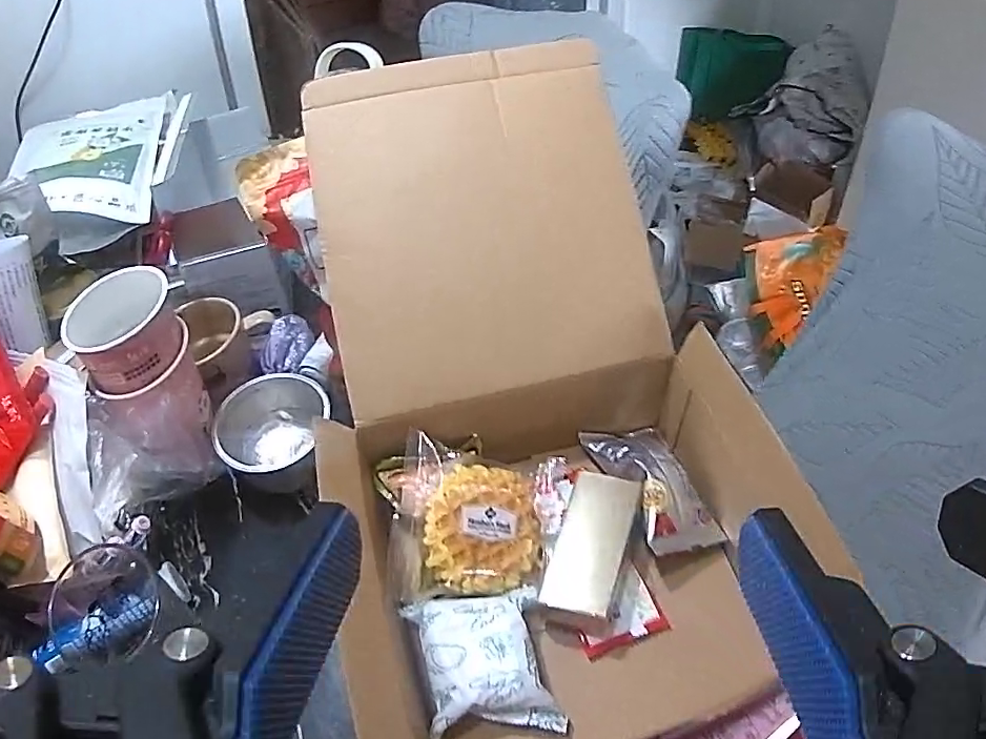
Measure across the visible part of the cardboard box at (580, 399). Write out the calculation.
True span ≈ 26.6 cm
Opposite edges: (319, 443), (736, 374)
Span in pixels = sqrt((736 - 319)^2 + (443 - 374)^2) = 423 px
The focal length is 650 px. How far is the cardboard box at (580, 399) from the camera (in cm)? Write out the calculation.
Distance = focal length * true span / span in pixels = 650 * 26.6 / 423 = 40.9 cm
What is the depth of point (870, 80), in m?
1.694
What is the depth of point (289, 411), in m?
0.499
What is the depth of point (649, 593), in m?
0.411
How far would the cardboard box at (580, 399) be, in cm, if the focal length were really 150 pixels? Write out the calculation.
Distance = focal length * true span / span in pixels = 150 * 26.6 / 423 = 9.4 cm
